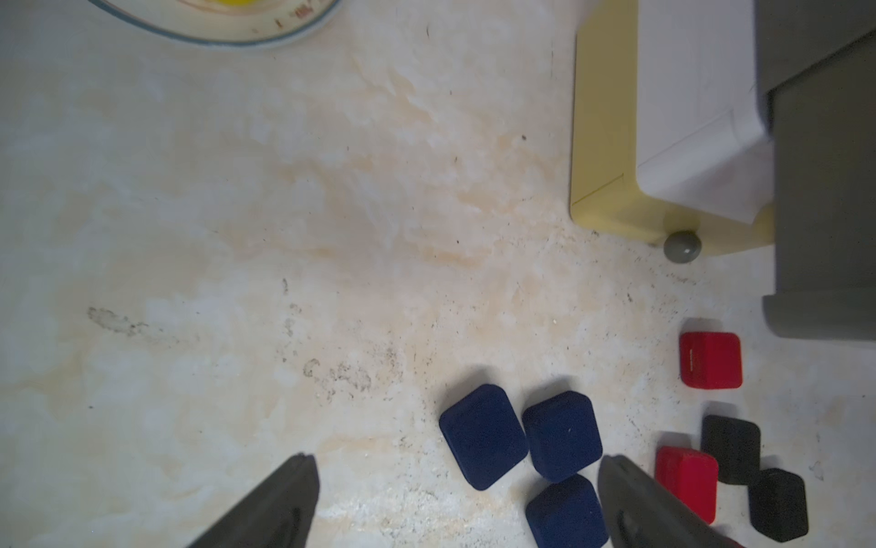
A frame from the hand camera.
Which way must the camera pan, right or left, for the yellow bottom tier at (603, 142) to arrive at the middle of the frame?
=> Right.
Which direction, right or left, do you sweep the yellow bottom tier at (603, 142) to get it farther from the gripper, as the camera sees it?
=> Right.
